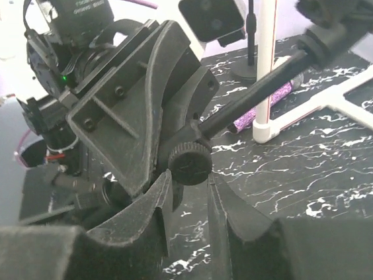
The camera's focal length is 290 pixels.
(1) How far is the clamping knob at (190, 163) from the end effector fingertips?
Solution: Something like 0.7 centimetres.
